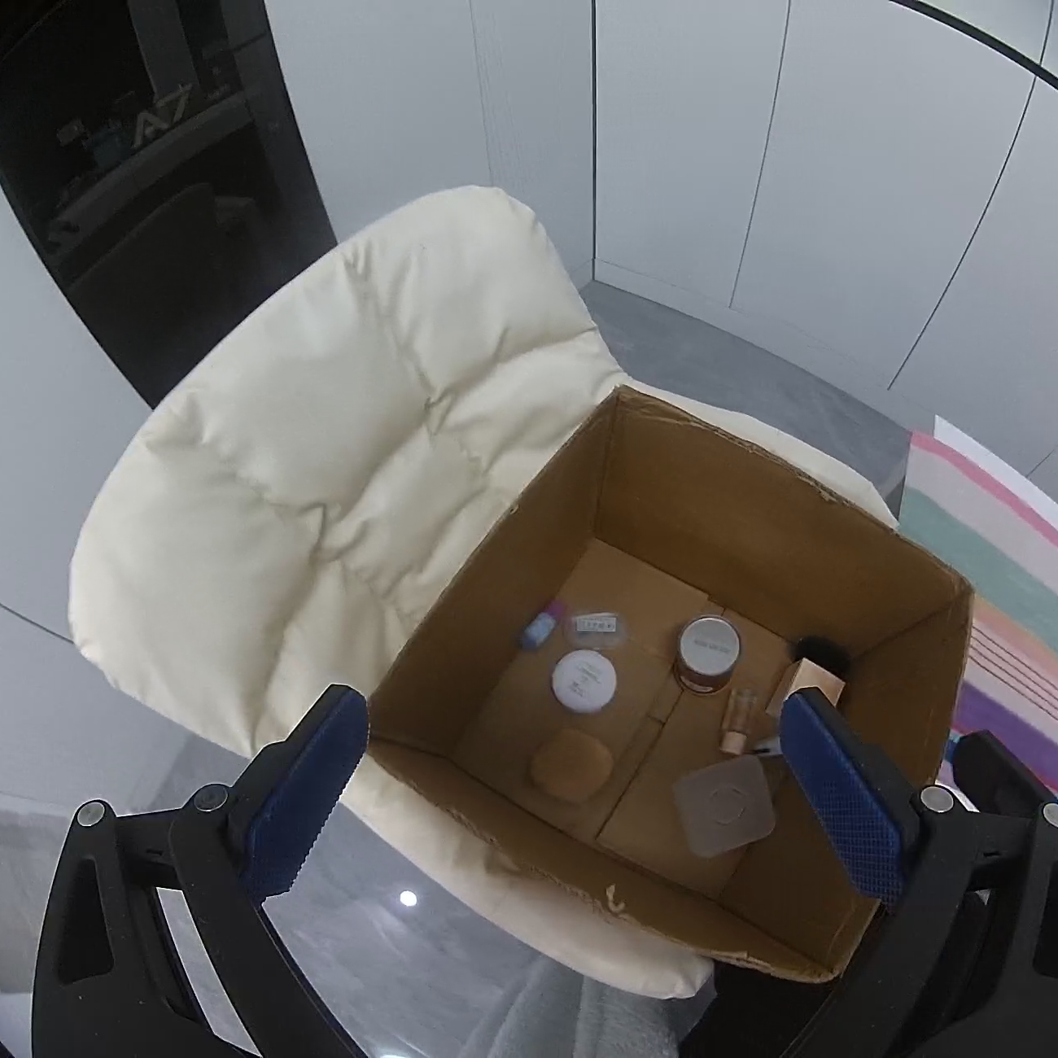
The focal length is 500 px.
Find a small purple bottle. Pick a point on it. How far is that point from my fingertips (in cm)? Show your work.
Where the fingertips would meet: at (571, 681), depth ≈ 13.1 cm
Small purple bottle: at (550, 615), depth ≈ 47.1 cm
Ahead = object depth - fingertip depth = 47.1 - 13.1 = 34.0 cm
Right of the fingertips ≈ -2.0 cm
Down from the fingertips ≈ 2.6 cm
Distance = sqrt(ahead^2 + right^2 + down^2) = sqrt(34.0^2 + (-2.0)^2 + 2.6^2) = 34.2 cm
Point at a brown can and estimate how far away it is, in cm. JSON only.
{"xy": [708, 648], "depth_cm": 40.2}
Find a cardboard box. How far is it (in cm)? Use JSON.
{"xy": [663, 519], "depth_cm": 42.1}
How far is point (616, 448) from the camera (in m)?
0.375
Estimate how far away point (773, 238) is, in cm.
92.6
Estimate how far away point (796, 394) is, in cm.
114.9
